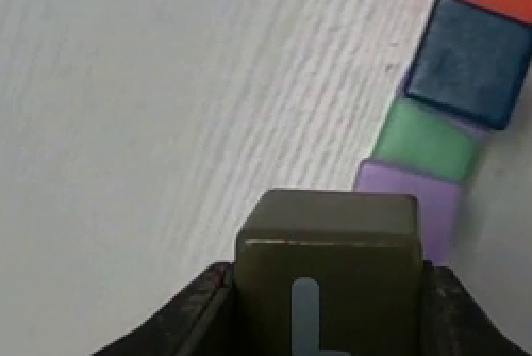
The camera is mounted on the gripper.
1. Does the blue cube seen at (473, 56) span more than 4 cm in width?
no
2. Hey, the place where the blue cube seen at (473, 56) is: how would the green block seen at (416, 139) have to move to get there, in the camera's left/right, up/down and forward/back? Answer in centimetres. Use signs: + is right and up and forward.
(1.2, 1.9, -4.6)
